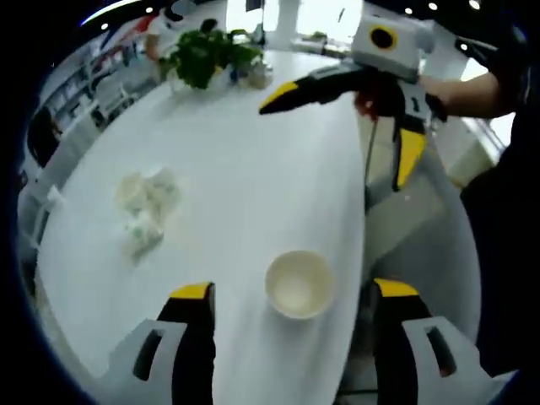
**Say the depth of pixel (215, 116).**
approx. 48.9 centimetres

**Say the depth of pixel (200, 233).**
approx. 28.6 centimetres

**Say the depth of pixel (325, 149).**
approx. 42.9 centimetres

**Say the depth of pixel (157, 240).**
approx. 26.6 centimetres

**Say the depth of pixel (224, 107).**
approx. 52.2 centimetres

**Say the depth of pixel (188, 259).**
approx. 26.0 centimetres

